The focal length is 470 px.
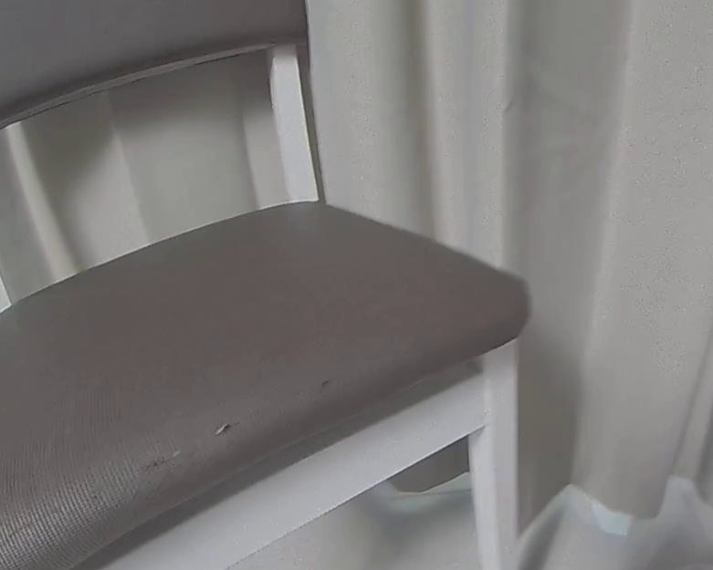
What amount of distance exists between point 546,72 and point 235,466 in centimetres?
34.5

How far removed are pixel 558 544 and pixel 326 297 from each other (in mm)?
505

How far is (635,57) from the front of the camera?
38.2 cm

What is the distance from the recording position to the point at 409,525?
632 millimetres

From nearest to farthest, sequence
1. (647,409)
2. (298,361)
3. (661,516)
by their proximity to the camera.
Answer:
(298,361) < (647,409) < (661,516)

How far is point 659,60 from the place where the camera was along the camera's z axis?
0.363 m

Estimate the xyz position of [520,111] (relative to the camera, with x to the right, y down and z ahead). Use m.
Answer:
(0.114, -0.137, 0.352)

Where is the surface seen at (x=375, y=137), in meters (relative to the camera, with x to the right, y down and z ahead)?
(0.013, -0.139, 0.469)

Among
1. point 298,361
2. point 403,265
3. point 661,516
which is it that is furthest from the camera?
point 661,516

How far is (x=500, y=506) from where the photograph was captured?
326mm

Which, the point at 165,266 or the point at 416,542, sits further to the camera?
the point at 416,542

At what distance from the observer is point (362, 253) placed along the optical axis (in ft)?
1.117

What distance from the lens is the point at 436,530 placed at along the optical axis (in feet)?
2.005

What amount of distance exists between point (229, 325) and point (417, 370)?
11.1 cm

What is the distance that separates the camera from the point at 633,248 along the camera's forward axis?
432 millimetres

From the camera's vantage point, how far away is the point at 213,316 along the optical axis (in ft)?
0.957

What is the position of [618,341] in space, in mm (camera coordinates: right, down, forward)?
(286, 53, 473)

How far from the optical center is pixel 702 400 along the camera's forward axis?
19.72 inches

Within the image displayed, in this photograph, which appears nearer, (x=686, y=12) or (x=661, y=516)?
(x=686, y=12)

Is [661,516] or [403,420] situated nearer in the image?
[403,420]

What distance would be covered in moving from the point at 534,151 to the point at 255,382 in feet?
0.937

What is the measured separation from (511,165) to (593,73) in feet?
0.408

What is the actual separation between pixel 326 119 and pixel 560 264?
10.97 inches
